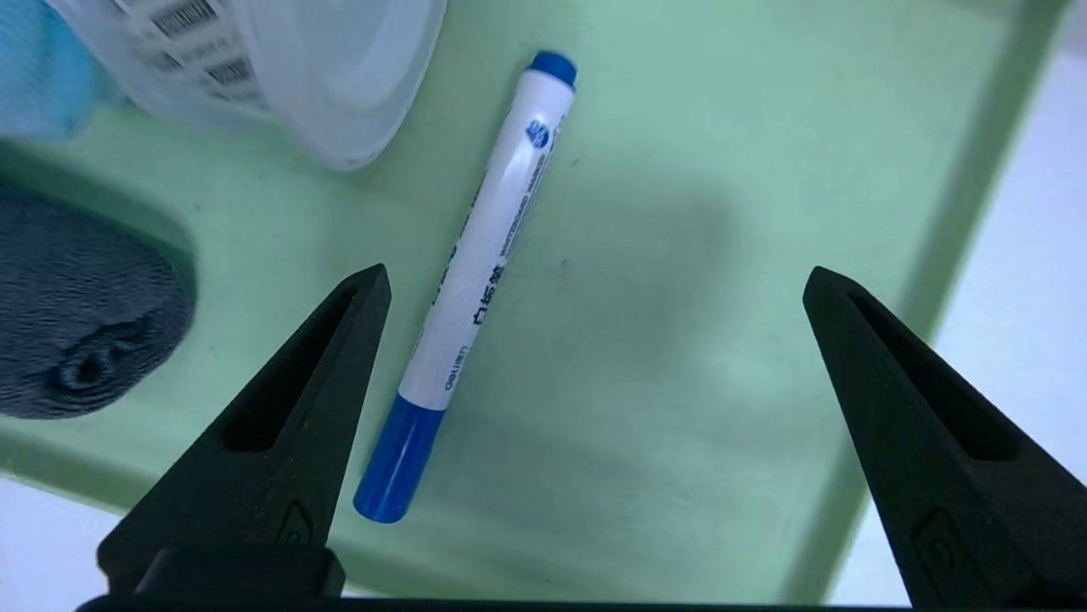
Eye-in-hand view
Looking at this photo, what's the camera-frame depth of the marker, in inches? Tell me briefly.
6.4 inches or so.
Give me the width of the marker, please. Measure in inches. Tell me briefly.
Something like 0.6 inches.
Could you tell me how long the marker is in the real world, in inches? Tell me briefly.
5.8 inches or so.
